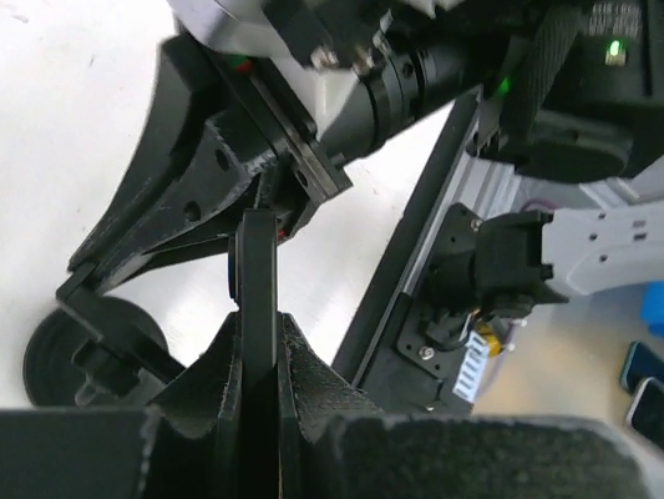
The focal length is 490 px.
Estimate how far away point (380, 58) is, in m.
0.19
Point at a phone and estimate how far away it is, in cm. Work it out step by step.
Pixel: (640, 424)
Edge pixels: (644, 379), (644, 437)
Span in the image = 437 - 379 = 58 px
True span ≈ 7.0 cm
Distance = focal length * true span / span in the image = 490 * 7.0 / 58 = 59.1 cm
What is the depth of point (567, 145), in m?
0.19
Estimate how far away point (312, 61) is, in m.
0.11
